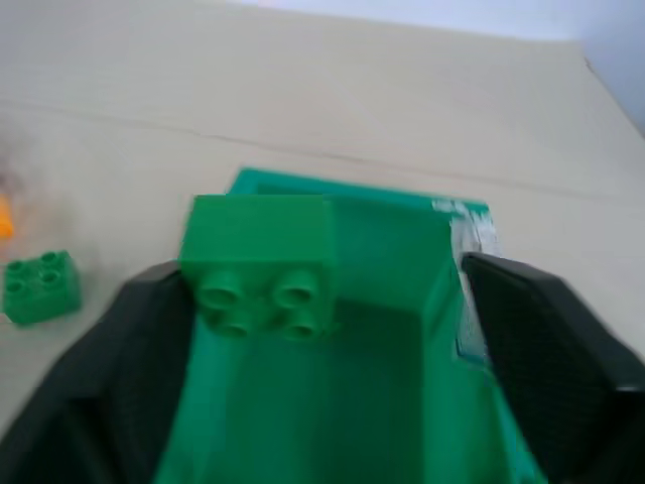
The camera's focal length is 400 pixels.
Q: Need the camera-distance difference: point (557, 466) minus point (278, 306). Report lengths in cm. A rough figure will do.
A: -2 cm.
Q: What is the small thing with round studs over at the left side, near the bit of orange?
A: A green toy building block
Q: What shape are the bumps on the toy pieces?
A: Round, like short cylinders
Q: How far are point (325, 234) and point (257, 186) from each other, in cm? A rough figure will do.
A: 11 cm.
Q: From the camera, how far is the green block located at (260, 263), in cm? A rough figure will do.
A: 8 cm.
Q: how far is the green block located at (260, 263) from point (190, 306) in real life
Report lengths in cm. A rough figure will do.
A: 2 cm.
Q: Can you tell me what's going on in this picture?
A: A green toy block is held upside down between two dark gripper fingers above an open green box on a pale surface, with another green block off to the left.
